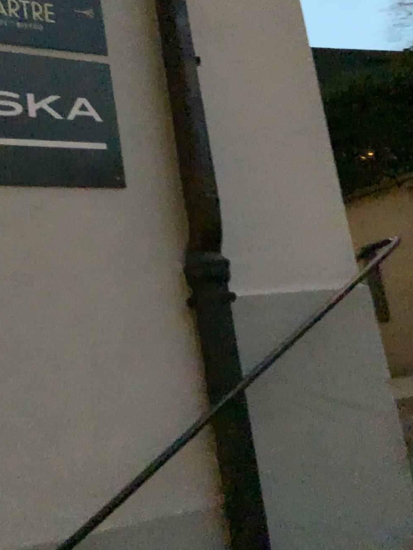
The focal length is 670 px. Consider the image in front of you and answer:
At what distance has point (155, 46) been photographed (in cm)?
209

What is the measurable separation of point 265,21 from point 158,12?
44cm

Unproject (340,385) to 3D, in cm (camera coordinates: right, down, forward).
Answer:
(41, 34, 210)

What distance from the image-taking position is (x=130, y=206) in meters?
1.93

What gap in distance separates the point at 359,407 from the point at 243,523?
546 millimetres

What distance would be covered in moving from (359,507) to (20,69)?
160cm

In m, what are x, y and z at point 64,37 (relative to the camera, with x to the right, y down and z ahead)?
(-0.42, -0.70, 1.94)

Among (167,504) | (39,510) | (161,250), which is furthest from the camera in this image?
(161,250)

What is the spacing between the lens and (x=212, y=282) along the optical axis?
195 cm

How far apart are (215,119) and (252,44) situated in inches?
14.2

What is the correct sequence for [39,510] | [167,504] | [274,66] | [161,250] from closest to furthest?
1. [39,510]
2. [167,504]
3. [161,250]
4. [274,66]

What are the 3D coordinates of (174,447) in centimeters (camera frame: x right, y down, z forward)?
(-9, 46, 182)

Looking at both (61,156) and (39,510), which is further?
(61,156)

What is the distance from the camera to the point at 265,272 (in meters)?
2.10

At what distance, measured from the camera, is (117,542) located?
66.8 inches

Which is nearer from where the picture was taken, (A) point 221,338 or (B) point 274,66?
(A) point 221,338

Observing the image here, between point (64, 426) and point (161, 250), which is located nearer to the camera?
point (64, 426)

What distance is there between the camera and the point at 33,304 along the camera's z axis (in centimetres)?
172

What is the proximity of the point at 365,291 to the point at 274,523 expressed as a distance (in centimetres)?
79

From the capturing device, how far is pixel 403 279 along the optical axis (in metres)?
2.27

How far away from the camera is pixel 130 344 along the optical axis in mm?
1831

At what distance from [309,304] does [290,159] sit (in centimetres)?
50

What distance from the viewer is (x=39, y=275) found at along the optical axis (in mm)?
1746
